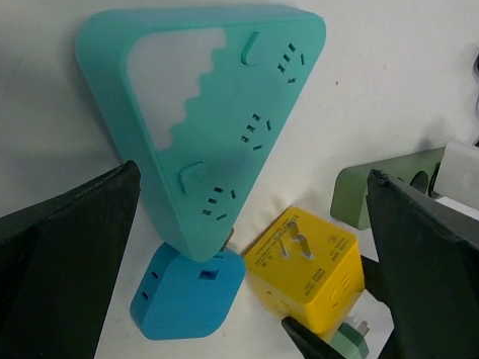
A time-of-flight sensor at the camera times light round trips. Which gives the longer round trip: the teal power strip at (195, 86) or the yellow cube at (304, 265)?
The yellow cube
Measuring horizontal pixel position from the image's left edge, is the yellow cube at (304, 265) nearer to that edge than the teal power strip?
No
If the image were displayed upside down on a monitor, which of the yellow cube at (304, 265) or the teal power strip would a viewer see further up the screen?
The yellow cube
